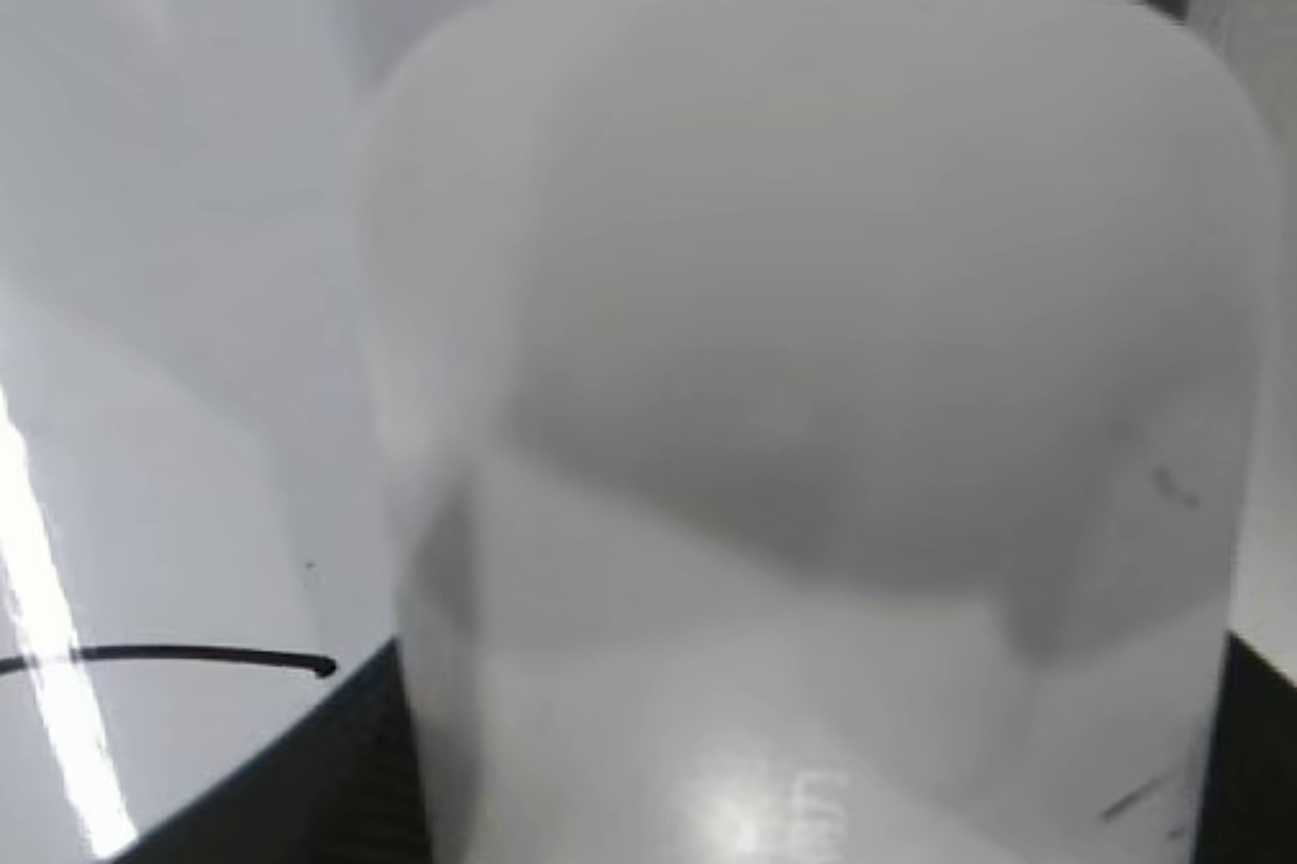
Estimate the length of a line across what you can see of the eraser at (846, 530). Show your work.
True size ≈ 6.0 cm
Edges: (396, 530), (1236, 530)
Size in pixels = 1236 - 396 = 840 px
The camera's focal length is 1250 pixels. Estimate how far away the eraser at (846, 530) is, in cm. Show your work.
Distance = focal length * true size / size in pixels = 1250 * 6.0 / 840 = 8.9 cm
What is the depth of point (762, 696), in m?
0.091
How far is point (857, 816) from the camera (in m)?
0.095
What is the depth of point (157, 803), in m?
0.162
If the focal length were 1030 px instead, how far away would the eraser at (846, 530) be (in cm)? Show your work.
Distance = focal length * true size / size in pixels = 1030 * 6.0 / 840 = 7.4 cm
